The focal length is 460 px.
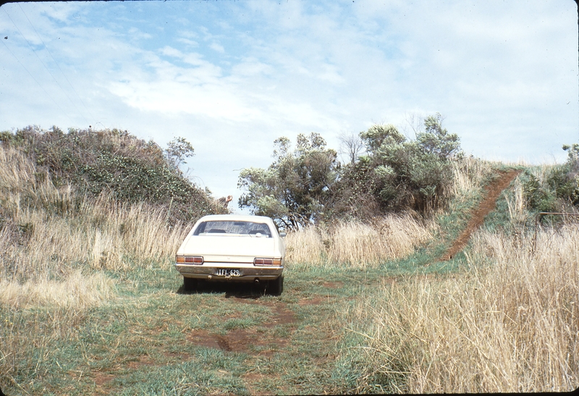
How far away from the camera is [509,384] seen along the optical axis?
125 inches

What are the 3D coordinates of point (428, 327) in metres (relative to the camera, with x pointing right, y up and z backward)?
(1.28, -1.19, -4.20)

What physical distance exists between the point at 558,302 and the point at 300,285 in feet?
22.4

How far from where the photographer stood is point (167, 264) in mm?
12578

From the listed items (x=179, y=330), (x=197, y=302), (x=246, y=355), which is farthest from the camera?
(x=197, y=302)

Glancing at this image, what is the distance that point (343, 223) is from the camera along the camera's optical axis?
18.4 m

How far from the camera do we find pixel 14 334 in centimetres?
503

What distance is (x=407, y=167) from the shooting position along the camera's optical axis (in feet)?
68.1

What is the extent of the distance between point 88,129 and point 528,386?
19.3 metres

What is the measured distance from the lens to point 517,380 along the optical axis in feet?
10.7

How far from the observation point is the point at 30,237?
37.6ft

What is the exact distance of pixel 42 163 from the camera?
15.7 m

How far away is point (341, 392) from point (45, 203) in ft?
40.3

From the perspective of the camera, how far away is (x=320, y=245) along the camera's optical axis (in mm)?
16234

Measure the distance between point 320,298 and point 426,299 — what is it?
4090 millimetres

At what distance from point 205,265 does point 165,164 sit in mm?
11422

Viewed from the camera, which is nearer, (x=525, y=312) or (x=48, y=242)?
(x=525, y=312)

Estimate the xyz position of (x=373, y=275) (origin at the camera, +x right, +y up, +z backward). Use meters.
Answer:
(2.29, -2.13, -12.59)

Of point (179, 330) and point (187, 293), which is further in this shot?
point (187, 293)

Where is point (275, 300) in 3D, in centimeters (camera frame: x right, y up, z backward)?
(-27, -199, -888)

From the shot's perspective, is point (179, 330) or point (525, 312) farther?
point (179, 330)

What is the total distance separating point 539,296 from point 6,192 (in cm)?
1412

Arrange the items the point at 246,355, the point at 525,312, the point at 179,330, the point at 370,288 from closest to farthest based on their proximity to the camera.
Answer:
1. the point at 525,312
2. the point at 246,355
3. the point at 179,330
4. the point at 370,288
